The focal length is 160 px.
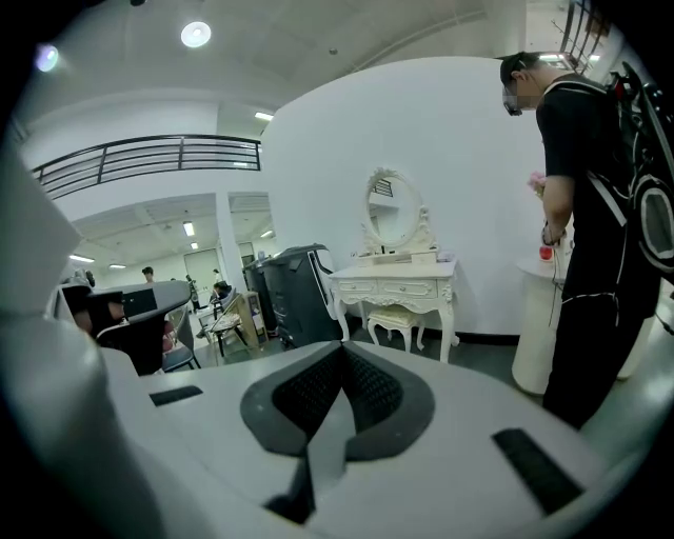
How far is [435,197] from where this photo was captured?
102.5cm

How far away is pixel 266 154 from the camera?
8.121ft

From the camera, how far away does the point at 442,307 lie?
80.3 cm

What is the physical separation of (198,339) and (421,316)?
3375mm

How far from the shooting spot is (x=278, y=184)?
2369mm

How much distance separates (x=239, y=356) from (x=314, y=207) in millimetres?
2038

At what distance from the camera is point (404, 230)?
1.255 meters

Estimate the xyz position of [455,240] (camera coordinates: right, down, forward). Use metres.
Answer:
(0.838, -0.187, 1.004)

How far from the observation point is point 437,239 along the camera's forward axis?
3.575 ft

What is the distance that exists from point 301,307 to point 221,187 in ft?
8.172

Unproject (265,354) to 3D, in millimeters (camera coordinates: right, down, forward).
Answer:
(-834, 989, 1558)

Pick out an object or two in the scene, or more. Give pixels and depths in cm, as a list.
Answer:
- stool [395,317]: 107.5 cm
- table [395,279]: 96.9 cm

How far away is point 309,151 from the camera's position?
1.748 metres

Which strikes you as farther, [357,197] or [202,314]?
[202,314]

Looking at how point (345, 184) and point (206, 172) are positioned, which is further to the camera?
point (206, 172)

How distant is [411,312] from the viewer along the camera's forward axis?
3.585ft

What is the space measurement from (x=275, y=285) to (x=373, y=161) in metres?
1.437

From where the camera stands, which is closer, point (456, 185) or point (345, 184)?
point (456, 185)
